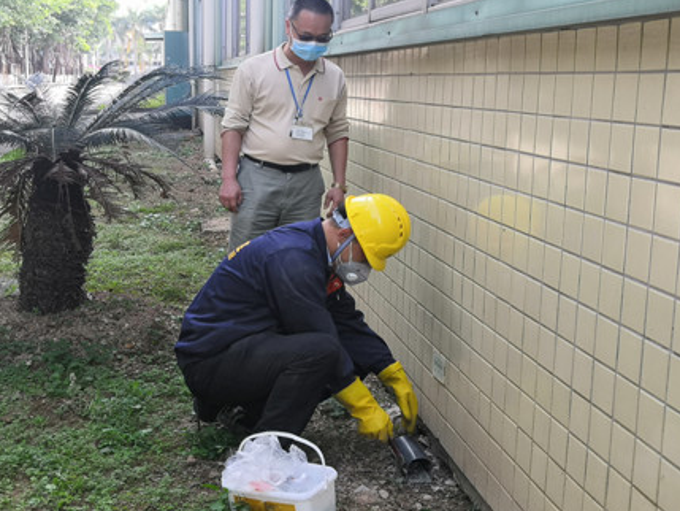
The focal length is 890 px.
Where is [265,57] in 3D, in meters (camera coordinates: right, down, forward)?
(-0.41, -1.09, 4.88)

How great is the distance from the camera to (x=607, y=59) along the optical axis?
8.15 feet

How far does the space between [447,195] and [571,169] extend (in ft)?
3.80

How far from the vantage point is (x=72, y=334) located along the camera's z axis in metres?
5.31

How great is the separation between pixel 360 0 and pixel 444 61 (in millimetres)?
1867

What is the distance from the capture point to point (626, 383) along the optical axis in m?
2.40

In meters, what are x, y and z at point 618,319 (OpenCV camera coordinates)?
(0.75, 0.17, 2.43)

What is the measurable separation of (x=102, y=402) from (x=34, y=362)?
741 mm

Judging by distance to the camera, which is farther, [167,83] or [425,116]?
[167,83]

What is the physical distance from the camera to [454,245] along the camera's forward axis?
3.78 metres

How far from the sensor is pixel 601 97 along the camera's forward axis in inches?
98.9

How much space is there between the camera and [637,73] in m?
2.33

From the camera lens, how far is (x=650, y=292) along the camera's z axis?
2.27m

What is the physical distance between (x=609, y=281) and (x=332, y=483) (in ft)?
4.45

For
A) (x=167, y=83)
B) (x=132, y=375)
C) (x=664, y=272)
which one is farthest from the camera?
(x=167, y=83)

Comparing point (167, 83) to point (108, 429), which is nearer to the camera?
point (108, 429)

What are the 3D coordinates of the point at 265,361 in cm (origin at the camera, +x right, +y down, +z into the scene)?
(-31, 44, 366)

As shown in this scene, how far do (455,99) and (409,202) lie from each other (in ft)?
2.58

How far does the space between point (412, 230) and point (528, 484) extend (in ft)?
5.24

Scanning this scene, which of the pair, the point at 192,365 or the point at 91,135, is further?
the point at 91,135

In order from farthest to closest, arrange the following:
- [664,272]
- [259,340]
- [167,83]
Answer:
[167,83] → [259,340] → [664,272]

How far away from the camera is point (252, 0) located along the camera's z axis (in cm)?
964

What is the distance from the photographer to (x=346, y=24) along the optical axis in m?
5.87
